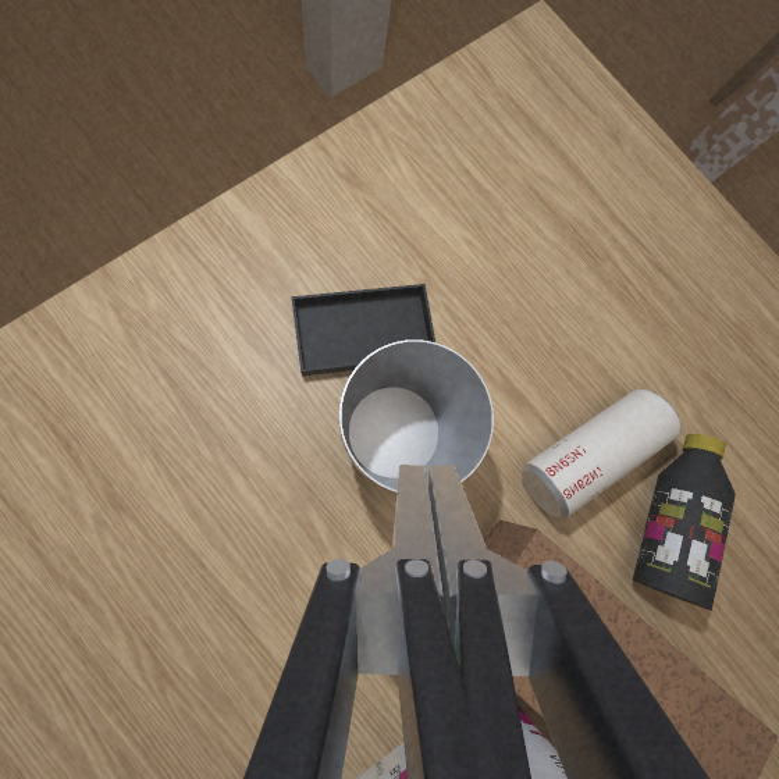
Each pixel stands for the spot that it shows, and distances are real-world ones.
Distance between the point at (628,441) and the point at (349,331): 0.25 m
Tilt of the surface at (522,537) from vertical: 0 deg
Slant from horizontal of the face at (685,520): 42 deg
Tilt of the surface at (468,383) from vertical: 2 deg
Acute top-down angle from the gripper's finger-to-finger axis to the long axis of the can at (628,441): 32 deg
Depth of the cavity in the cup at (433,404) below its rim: 0.11 m
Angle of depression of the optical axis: 77 deg
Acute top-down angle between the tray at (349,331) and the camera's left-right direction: 9 deg
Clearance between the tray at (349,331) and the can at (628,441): 0.12 m
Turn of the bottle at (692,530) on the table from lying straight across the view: 68 deg
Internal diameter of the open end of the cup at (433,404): 0.10 m
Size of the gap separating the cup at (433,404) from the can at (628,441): 0.07 m
